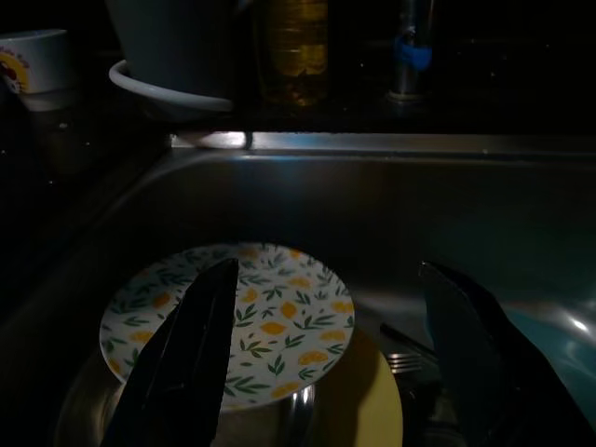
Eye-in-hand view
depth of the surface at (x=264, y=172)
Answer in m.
About 0.400 m.
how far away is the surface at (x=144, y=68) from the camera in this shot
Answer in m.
About 0.375 m.
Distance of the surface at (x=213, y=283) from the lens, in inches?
About 3.5 in.
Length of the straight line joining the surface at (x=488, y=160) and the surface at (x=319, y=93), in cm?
About 19.4 cm.
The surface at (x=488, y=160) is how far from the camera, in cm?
About 36.4 cm.
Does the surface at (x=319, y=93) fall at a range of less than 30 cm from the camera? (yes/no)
No.
